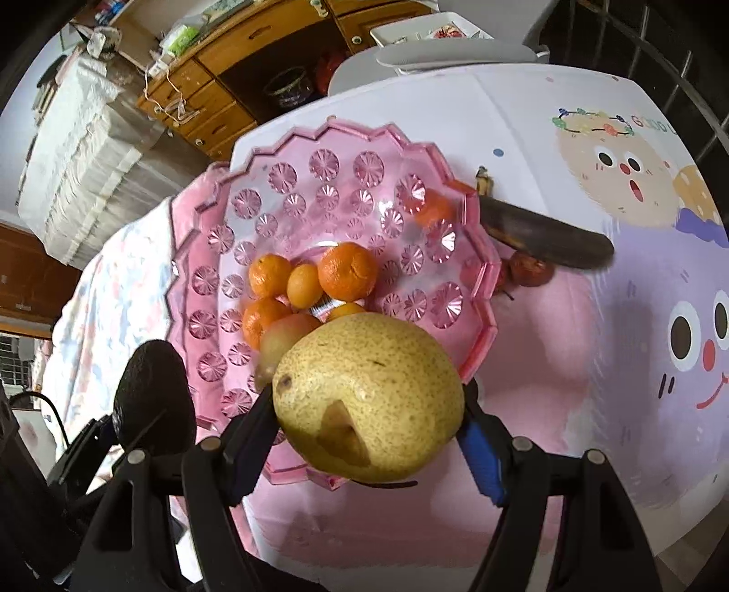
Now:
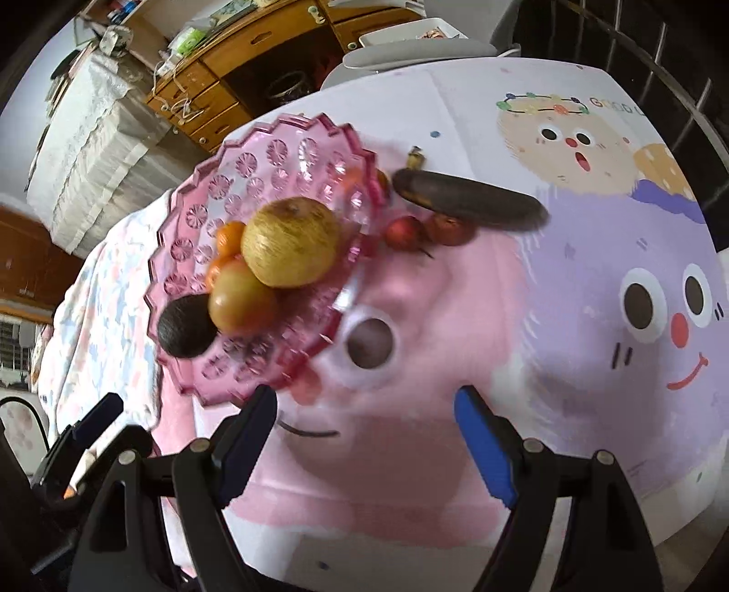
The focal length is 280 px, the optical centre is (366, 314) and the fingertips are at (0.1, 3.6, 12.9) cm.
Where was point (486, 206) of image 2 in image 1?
[569, 247]
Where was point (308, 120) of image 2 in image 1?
[369, 130]
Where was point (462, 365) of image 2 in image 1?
[540, 407]
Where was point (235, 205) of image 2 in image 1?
[269, 226]
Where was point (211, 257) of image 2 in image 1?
[243, 290]
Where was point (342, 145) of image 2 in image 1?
[425, 169]
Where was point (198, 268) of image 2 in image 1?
[227, 302]
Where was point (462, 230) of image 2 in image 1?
[545, 271]
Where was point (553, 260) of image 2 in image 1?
[618, 299]
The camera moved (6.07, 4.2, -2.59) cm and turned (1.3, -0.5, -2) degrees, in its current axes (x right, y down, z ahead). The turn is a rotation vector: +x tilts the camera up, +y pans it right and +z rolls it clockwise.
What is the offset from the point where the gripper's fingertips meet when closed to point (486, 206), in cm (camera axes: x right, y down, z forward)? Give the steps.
Same point in image 1: (569, 247)
Lens distortion: too large to triangulate
Depth ≈ 17.5 cm
Right of the camera ≈ 8.5 cm
Down from the camera ≈ -7.7 cm
From the fingertips = (right, down, depth) − fingertips = (8.5, -7.7, 17.5) − (0.1, 3.6, 12.9) = (8.4, -11.3, 4.6) cm
Between the fingers? no
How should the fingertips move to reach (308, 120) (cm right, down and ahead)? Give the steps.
Same point in image 1: (369, 130)
Lens distortion: too large to triangulate
Depth ≈ 20.3 cm
Right of the camera ≈ -5.3 cm
Down from the camera ≈ -17.4 cm
From the fingertips = (right, down, depth) − fingertips = (-5.3, -17.4, 20.3) − (0.1, 3.6, 12.9) = (-5.4, -21.0, 7.4) cm
Between the fingers? no
